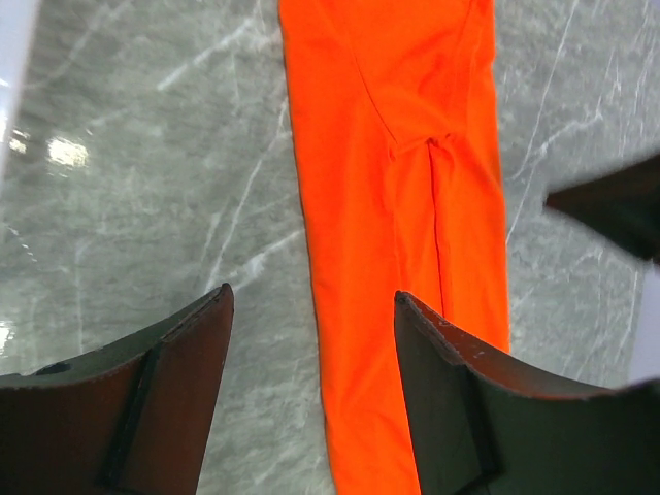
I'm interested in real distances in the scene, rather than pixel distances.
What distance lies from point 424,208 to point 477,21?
0.588ft

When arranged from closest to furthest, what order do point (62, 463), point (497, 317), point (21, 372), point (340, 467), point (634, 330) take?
point (62, 463)
point (21, 372)
point (340, 467)
point (497, 317)
point (634, 330)

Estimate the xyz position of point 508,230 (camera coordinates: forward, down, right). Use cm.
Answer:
(45.6, -2.2, 20.5)

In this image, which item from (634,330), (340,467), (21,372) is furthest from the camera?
(634,330)

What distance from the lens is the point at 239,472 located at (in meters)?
0.30

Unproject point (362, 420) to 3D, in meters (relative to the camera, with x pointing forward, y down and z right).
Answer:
(0.351, 0.148, 0.030)

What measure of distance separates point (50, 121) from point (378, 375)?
29.9cm

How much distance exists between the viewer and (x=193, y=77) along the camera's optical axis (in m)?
0.26

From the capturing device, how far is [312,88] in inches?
11.69

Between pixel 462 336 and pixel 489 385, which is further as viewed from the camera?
pixel 462 336

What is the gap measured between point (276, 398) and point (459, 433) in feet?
0.86

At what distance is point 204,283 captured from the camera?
276mm

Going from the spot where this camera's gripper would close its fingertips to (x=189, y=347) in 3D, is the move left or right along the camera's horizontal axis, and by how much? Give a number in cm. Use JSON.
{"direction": "left", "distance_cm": 3.0}

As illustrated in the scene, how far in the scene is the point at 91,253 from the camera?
23.7cm

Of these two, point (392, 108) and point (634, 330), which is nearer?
point (392, 108)

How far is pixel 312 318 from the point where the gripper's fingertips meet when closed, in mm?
180

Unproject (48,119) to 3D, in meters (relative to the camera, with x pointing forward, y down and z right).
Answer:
(0.220, -0.072, -0.154)

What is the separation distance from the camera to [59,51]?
0.22 meters

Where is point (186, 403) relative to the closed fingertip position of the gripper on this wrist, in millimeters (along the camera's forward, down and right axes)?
(-46, 22, -31)

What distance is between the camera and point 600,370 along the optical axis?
0.63 meters

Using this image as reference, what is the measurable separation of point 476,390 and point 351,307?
0.25 meters

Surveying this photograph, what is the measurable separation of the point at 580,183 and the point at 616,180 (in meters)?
0.02

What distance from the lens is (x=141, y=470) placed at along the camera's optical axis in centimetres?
8.0

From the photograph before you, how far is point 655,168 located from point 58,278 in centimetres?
37.1

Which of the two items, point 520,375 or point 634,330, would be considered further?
point 634,330

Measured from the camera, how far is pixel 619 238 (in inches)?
10.75

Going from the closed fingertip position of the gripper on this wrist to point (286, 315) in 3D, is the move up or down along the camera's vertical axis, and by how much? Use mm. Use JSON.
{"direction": "down", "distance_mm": 32}
